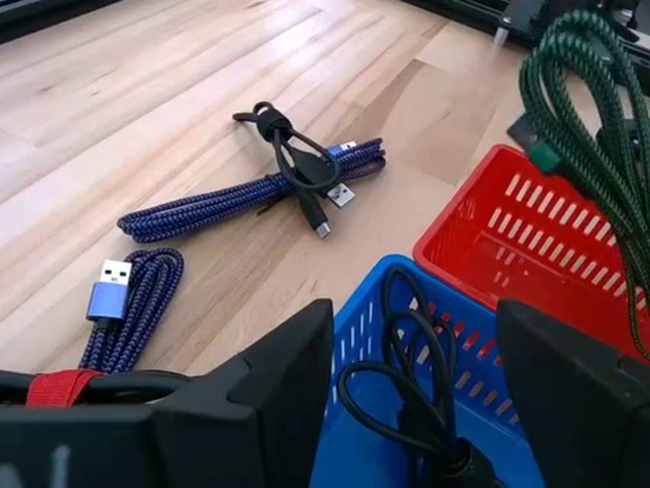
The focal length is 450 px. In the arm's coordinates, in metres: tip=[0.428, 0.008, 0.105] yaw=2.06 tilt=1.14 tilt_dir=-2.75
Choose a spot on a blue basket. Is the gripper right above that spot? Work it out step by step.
Blue basket: at (361, 459)
Going straight down, the gripper lands at: (348, 469)
Gap right in the image: about 0.006 m
Gap up in the image: about 0.005 m
Image right, in the arm's axes = (cos(yaw), sin(yaw)) = (cos(2.06), sin(2.06)) = (-0.470, 0.883)
Image up, in the arm's axes = (-sin(yaw), cos(yaw)) = (-0.883, -0.470)
Move = gap right * image right + gap up * image up = 0.006 * (-0.470, 0.883) + 0.005 * (-0.883, -0.470) = (-0.007, 0.003) m
New position = tip + move = (0.428, 0.008) + (-0.007, 0.003) = (0.421, 0.011) m
Distance to move = sqrt((-0.007)^2 + 0.003^2) = 0.008 m
Lined up (within 0.02 m)? 0.008 < 0.02, so yes
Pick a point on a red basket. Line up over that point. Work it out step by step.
Red basket: at (517, 241)
Going straight down, the gripper lands at: (348, 469)
Gap right in the image: about 0.095 m
Gap up in the image: about 0.131 m
Image right, in the arm's axes = (cos(yaw), sin(yaw)) = (cos(2.06), sin(2.06)) = (-0.470, 0.883)
Image up, in the arm's axes = (-sin(yaw), cos(yaw)) = (-0.883, -0.470)
Move = gap right * image right + gap up * image up = 0.095 * (-0.470, 0.883) + 0.131 * (-0.883, -0.470) = (-0.160, 0.022) m
New position = tip + move = (0.428, 0.008) + (-0.160, 0.022) = (0.268, 0.030) m
Distance to move = sqrt((-0.160)^2 + 0.022^2) = 0.162 m
Lined up already (within 0.02 m)? 0.162 >= 0.02, so no
